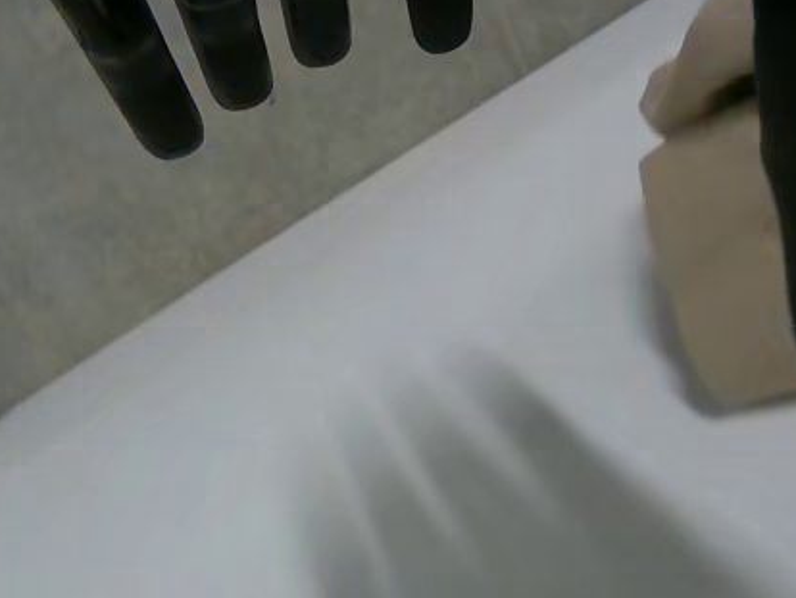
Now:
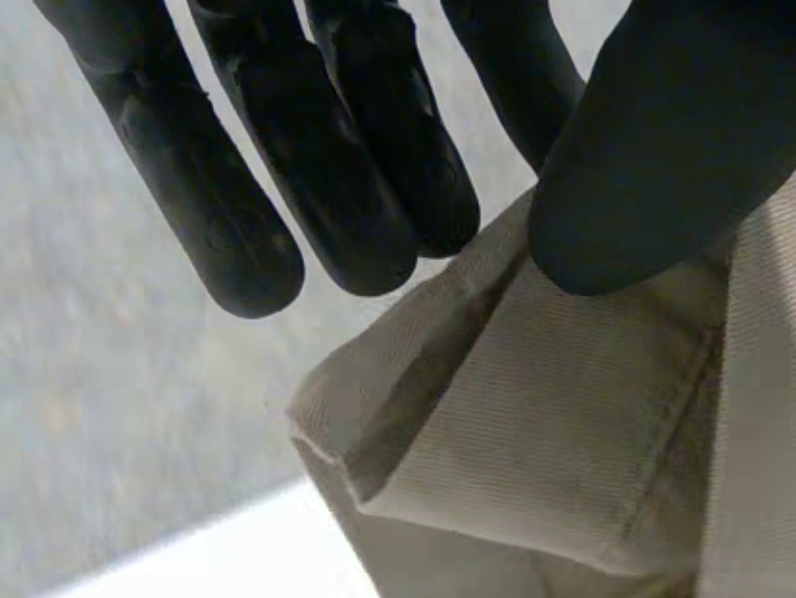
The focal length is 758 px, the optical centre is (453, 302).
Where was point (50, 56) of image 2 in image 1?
out of view
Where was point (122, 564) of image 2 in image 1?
[228, 268]
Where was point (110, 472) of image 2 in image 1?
[194, 172]
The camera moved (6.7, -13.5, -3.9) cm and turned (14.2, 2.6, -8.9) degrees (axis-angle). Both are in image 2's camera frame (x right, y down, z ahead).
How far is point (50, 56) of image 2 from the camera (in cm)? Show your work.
Same point in image 1: out of view, so can't triangulate
Estimated depth ≈ 60.8 cm
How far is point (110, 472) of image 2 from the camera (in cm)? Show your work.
Same point in image 1: (194, 172)
Lens distortion: small
Without the rotation = (194, 172) rotated by (-14.2, -2.6, 8.9) degrees = (169, 319)
Parallax in y = 319 - 472 = -153 px
Pixels from centre = 319 - 302 = 17 px
Depth = (focal length × move down - pixels from centre × move ahead) / parallax = (758 × (-13.5) - 17 × (-3.9)) / (-153) = (-10233 - (-66.3)) / (-153) = -10166.7 / (-153) = 66.4 cm
